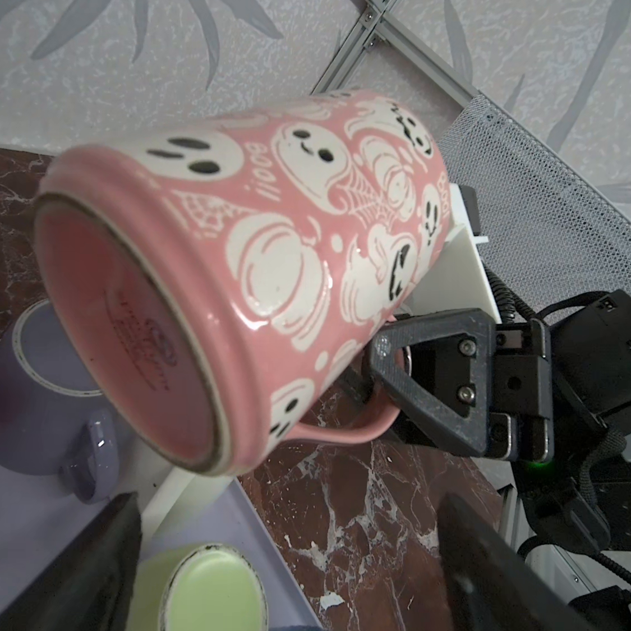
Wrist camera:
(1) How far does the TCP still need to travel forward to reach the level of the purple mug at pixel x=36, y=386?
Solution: Approximately 11.0 cm.
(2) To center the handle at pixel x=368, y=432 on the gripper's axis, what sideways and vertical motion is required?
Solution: Move the gripper 3.3 cm right and 2.8 cm down.
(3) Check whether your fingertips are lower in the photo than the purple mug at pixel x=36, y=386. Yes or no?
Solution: Yes.
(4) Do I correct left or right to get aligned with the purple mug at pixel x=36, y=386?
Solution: It's left for the purple mug at pixel x=36, y=386.
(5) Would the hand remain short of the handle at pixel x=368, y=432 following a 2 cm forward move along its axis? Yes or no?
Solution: Yes
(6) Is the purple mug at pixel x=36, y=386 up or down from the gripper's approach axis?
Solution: Move the gripper down.
